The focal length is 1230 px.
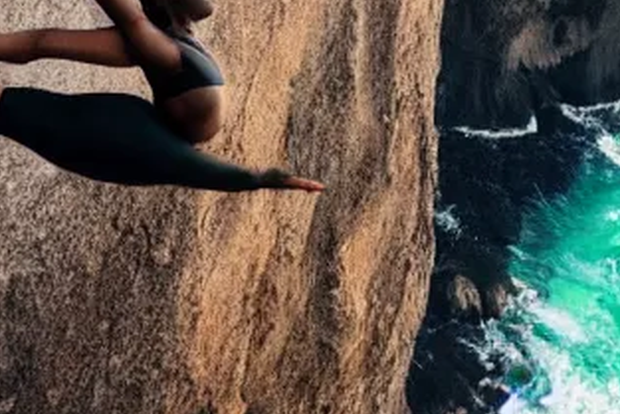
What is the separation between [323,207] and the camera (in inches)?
550

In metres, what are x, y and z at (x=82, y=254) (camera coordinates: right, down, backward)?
(-1.74, 0.36, -9.56)

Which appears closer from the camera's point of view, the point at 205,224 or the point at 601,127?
the point at 205,224

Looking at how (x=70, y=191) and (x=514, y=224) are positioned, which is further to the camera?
(x=514, y=224)

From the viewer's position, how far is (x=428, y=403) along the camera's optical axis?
28103mm

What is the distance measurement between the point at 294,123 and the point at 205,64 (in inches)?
246

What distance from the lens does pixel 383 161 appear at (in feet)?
49.8

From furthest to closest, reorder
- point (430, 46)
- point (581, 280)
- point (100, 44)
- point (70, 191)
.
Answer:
point (581, 280), point (430, 46), point (70, 191), point (100, 44)

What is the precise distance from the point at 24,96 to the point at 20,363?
116 inches

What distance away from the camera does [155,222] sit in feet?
33.6

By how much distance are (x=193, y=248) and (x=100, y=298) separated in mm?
1217

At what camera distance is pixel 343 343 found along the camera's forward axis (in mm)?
14080

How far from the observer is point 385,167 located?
15.3 m

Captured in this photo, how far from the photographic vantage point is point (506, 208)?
35370 millimetres

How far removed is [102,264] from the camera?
9799mm

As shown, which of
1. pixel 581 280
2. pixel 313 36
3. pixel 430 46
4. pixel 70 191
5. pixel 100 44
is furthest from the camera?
pixel 581 280

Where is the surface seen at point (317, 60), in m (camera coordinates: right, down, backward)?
(0.09, -1.60, -13.39)

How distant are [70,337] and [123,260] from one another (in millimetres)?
783

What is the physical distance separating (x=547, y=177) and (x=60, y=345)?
29.0 m

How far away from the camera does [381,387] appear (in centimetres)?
1632

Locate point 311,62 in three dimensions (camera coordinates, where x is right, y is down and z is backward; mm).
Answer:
(23, -1565, -13261)

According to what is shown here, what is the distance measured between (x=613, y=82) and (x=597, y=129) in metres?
2.13

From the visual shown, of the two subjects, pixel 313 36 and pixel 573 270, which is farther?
pixel 573 270
